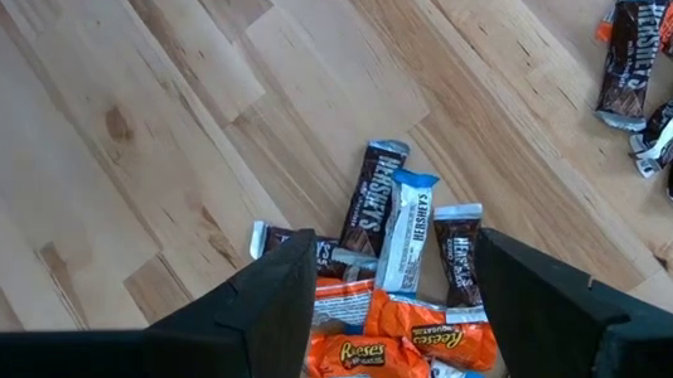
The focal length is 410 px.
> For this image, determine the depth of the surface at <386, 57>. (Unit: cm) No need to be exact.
Roughly 29 centimetres.
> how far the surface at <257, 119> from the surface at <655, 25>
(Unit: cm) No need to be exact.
Just about 27 centimetres.
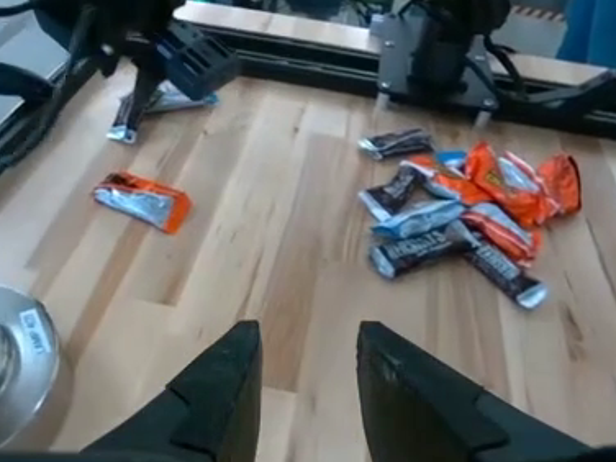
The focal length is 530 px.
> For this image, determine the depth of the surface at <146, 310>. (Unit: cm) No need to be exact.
Roughly 35 centimetres.
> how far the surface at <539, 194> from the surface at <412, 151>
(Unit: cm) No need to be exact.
Just about 12 centimetres.
